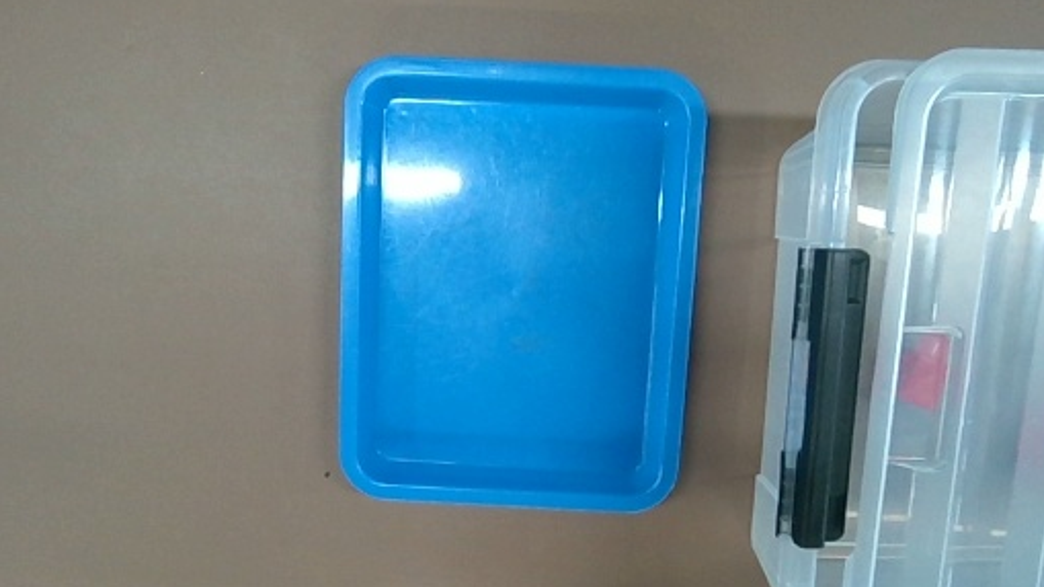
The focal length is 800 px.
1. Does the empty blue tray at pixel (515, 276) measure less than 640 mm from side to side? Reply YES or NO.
YES.
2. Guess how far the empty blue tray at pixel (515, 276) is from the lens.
62.3 cm.
